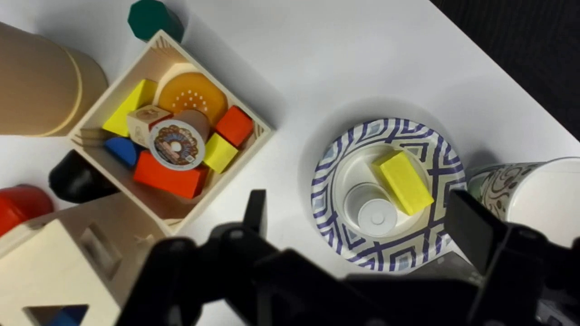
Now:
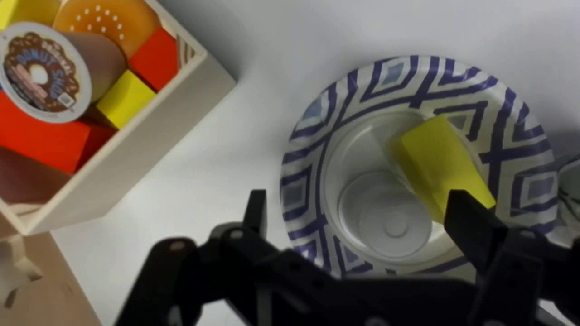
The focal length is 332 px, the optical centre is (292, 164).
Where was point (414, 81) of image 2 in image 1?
[387, 132]
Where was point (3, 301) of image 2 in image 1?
hidden
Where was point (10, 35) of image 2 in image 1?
[160, 126]
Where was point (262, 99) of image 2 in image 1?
[292, 140]
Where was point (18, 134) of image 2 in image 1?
[157, 177]
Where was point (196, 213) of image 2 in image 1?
hidden
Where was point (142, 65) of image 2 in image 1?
[224, 130]
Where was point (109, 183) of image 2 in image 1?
[208, 201]
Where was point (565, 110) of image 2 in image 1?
[478, 139]
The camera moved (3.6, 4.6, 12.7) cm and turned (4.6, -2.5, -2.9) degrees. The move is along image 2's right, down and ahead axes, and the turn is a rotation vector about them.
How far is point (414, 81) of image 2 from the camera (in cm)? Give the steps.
In image 1: (387, 132)
Lens distortion: small
With the camera's turn undone = (387, 132) rotated by (-4.6, 2.5, 2.9) degrees = (403, 164)
Disparity in y = 164 - 81 = 83 px
Pixels from centre = 164 - 164 = 0 px
Depth = (focal length × move down - pixels from centre × move ahead) / disparity = (332 × 4.6 - 0 × 12.7) / 83 = (1527.2 - 0) / 83 = 1527.2 / 83 = 18.4 cm
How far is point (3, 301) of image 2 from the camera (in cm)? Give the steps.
In image 1: hidden, so can't triangulate
Depth by eye ≈ 16.8 cm
